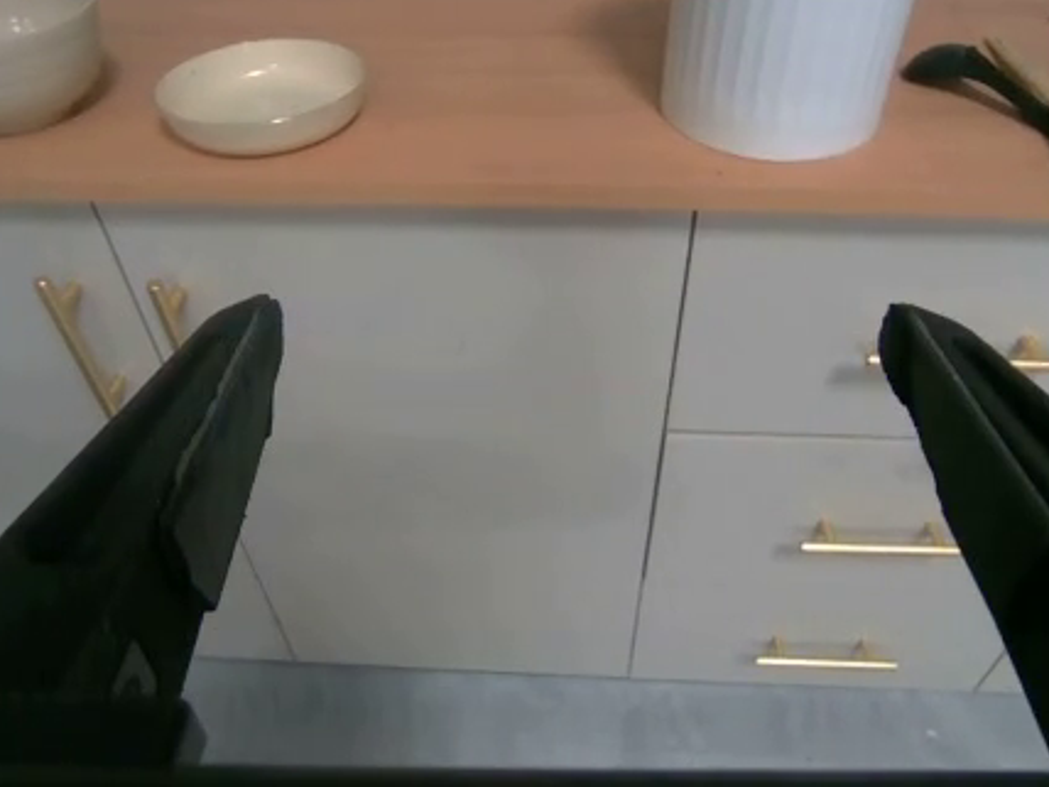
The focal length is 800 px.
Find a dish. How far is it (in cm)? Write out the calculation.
Pixel: (261, 94)
Edge pixels: (155, 98), (363, 98)
Size in pixels = 363 - 155 = 208 px
True size ≈ 12.2 cm
Distance = focal length × true size / size in pixels = 800 × 12.2 / 208 = 46.9 cm
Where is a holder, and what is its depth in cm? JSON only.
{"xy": [792, 28], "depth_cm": 40.4}
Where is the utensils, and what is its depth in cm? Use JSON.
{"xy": [1023, 94], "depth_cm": 48.8}
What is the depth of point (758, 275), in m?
0.482
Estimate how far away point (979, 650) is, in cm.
78.7
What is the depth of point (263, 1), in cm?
67.2
